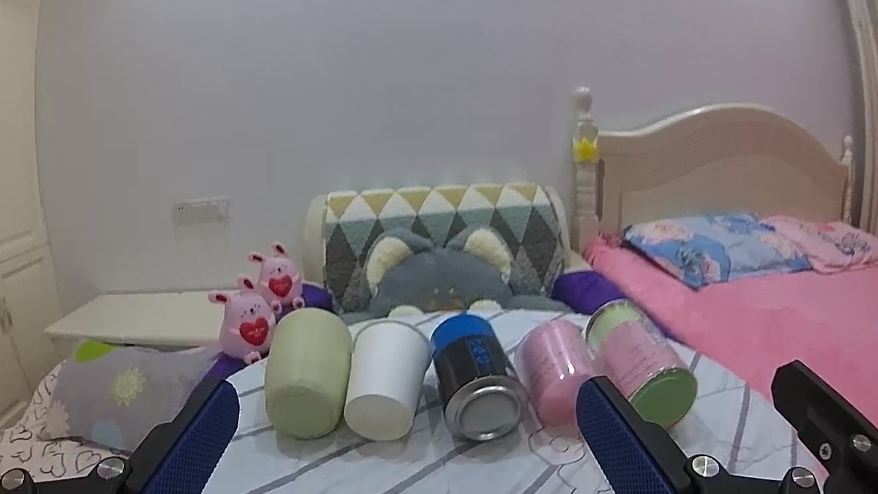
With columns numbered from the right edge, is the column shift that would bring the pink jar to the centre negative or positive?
positive

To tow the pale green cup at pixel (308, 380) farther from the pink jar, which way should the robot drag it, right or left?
left

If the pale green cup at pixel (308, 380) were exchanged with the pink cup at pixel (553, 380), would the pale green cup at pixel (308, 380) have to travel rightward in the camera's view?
yes

